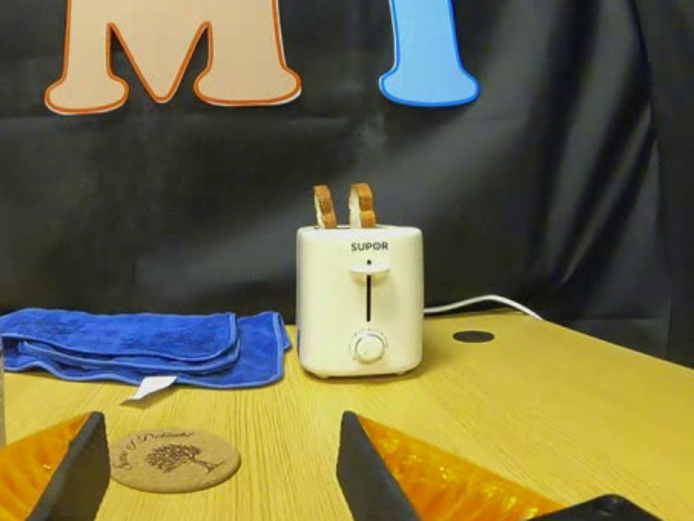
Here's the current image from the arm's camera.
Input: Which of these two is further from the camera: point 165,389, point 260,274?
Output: Point 260,274
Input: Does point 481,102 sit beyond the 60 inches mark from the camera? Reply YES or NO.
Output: NO
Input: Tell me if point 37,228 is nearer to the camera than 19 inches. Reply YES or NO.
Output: NO
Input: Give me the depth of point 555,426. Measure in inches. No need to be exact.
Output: 16 inches
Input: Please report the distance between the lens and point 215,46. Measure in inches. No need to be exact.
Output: 26 inches
